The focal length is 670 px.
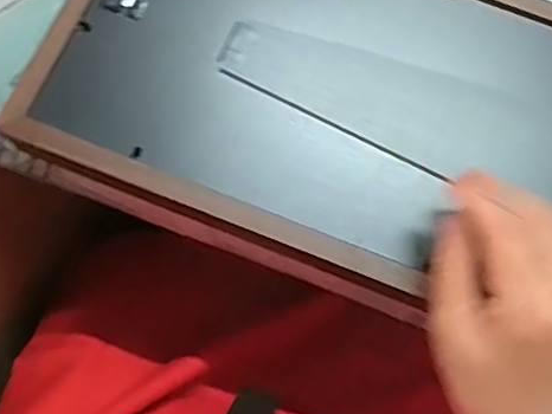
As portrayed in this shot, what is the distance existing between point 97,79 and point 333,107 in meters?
0.14

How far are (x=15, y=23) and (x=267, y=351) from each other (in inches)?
11.84

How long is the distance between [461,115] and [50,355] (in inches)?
15.05

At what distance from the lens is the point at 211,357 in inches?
21.13

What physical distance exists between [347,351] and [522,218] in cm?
26.1

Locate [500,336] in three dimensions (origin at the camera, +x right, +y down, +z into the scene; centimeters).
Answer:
(9.9, 5.6, 29.7)

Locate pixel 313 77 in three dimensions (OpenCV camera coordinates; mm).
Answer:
(23, -77, 392)

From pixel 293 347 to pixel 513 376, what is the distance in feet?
0.85

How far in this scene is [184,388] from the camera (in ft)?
1.73

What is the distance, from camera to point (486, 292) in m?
0.30

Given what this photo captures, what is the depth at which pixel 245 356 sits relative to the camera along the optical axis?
537mm

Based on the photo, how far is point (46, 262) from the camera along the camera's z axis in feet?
2.01

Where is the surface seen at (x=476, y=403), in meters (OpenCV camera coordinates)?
(0.092, 0.089, 0.312)

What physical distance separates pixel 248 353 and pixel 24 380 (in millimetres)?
185

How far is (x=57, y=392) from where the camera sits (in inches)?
21.26

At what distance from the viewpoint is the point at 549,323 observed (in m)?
0.28

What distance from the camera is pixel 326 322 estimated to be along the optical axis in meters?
0.54

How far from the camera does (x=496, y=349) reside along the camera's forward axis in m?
0.30
